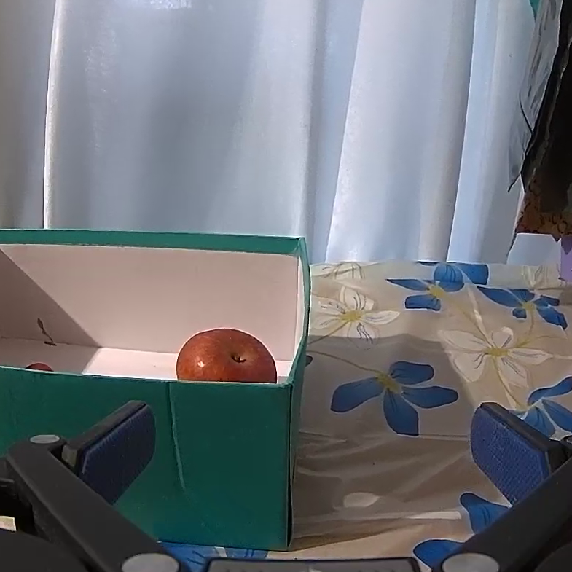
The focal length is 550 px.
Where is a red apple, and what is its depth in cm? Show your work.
Position in the image: (229, 355)
Edge pixels: (179, 354), (271, 356)
Apparent size = √((271 - 179)² + (356 - 354)²) = 92 px
Actual size ≈ 6.4 cm
Distance = focal length · actual size / apparent size = 550 · 6.4 / 92 = 38.3 cm
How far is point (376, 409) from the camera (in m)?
0.396
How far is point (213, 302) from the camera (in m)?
0.433
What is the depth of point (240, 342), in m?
0.370
